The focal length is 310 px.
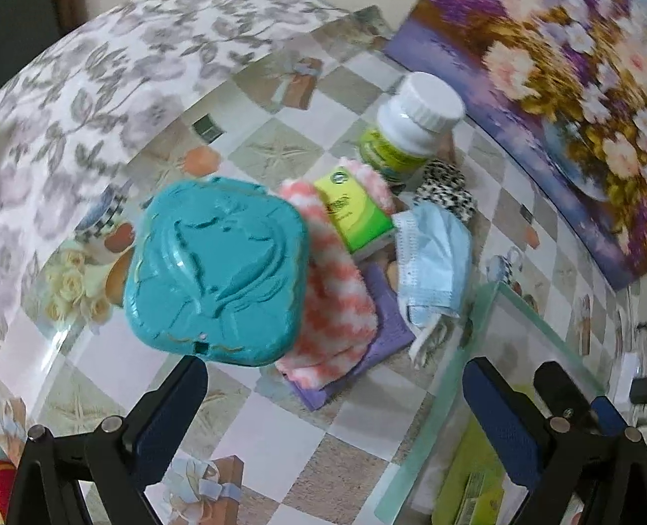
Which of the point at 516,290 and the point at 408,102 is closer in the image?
the point at 408,102

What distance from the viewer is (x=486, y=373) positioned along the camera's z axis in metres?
0.089

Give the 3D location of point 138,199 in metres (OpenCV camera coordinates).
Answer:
(-0.144, -0.049, 0.204)

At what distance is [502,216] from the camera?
31.6cm

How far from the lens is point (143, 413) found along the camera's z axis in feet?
0.221

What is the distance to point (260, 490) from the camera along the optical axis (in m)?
0.171

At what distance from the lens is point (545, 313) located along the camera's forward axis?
29.8 centimetres

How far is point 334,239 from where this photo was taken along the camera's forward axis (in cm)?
18.3

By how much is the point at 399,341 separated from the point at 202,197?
15.6 centimetres

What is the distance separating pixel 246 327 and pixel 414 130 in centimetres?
17.8

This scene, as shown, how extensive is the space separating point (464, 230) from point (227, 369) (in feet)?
0.665

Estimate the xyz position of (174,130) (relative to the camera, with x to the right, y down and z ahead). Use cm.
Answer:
(-12.5, -11.1, 21.8)

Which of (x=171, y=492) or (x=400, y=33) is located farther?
(x=400, y=33)

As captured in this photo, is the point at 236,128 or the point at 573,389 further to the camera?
the point at 236,128

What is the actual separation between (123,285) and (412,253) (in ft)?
0.678

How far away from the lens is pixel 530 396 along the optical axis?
0.251m

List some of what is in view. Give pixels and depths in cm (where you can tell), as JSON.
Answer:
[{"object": "teal box", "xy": [216, 273], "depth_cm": 12.4}, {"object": "purple cloth", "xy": [384, 334], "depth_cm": 20.2}, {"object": "floral cloth", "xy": [83, 93]}]

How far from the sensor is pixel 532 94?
29.0cm
